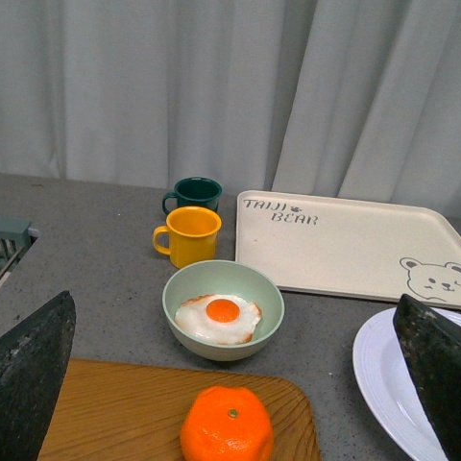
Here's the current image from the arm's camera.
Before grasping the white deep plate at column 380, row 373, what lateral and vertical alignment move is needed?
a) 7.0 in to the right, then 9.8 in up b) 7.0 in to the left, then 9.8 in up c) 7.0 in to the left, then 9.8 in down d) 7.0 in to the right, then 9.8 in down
d
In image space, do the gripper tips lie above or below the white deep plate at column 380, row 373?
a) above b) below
a
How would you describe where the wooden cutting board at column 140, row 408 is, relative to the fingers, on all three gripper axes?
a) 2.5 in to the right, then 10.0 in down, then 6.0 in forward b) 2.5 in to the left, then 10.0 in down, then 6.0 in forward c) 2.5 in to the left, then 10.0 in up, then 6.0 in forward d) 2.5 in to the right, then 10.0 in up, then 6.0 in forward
b
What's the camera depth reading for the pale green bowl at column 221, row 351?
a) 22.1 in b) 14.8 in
b
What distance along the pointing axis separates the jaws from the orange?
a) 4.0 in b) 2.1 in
a
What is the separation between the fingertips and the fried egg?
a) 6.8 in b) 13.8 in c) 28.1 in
b
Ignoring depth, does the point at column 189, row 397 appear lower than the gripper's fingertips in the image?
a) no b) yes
b
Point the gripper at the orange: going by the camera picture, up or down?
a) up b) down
b
